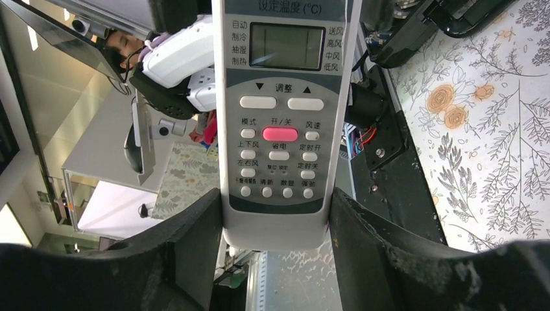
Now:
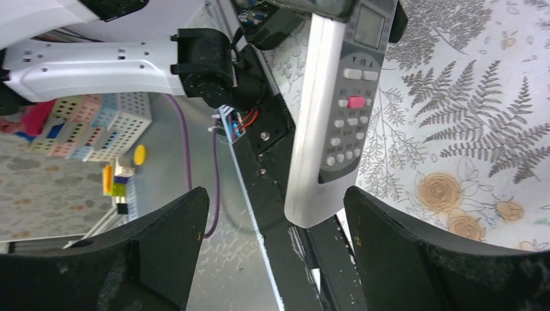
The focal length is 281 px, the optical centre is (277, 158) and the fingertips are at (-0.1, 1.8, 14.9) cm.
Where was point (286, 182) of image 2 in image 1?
[396, 201]
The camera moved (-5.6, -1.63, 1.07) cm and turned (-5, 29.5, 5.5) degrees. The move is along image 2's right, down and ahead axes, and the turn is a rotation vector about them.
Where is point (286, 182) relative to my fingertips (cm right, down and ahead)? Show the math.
Match in image 1: (396, 201)
Lens distortion: small
Corrected for the turn = (396, 201) rotated by (5, -29.5, -5.5) degrees = (247, 170)
Shift in x = 247 − 286 = -39 px
Pixels from centre = 247 − 277 = -30 px
Depth = (focal length × move right − pixels from centre × move ahead) / shift = (281 × (-5.6) − (-30) × 1.07) / (-39) = (-1573.6 − (-32.1)) / (-39) = -1541.5 / (-39) = 39.5 cm
Right of the camera = (x − centre x) × depth / focal length = (286 − 277) × 39.5 / 281 = 1.3 cm
Down from the camera = (y − centre y) × depth / focal length = (182 − 158) × 39.5 / 281 = 3.4 cm
From the fingertips = (right, down, depth) − fingertips = (1.3, 3.4, 39.5) − (-0.1, 1.8, 14.9) = (1.4, 1.6, 24.6) cm
Between the fingers? no
